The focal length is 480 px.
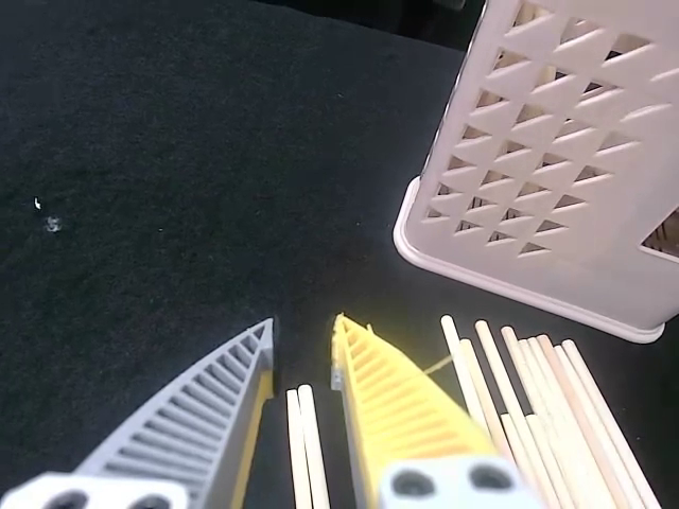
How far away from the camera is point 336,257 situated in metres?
0.245

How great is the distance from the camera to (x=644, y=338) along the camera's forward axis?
233 mm

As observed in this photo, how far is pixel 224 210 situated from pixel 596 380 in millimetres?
197

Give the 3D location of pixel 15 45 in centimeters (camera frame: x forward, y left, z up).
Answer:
(31.5, 20.5, 13.4)

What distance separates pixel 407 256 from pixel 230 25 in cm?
24.1

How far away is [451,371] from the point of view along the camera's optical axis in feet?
0.704

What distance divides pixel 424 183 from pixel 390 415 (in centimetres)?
14.4

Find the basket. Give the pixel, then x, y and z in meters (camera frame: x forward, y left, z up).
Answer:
(552, 159), at (0.184, -0.085, 0.034)

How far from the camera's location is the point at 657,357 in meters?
0.235

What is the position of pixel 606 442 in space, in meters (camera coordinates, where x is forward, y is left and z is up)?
(0.202, -0.116, -0.081)

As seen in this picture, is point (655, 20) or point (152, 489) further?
point (655, 20)

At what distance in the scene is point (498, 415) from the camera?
20.5cm

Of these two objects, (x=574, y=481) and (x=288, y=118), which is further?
(x=288, y=118)

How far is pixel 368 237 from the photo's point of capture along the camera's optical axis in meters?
0.257

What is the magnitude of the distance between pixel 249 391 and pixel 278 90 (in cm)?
26.1

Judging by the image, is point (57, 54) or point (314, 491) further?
point (57, 54)

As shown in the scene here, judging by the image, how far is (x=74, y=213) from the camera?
23.8cm

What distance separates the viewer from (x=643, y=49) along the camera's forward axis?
0.150 metres
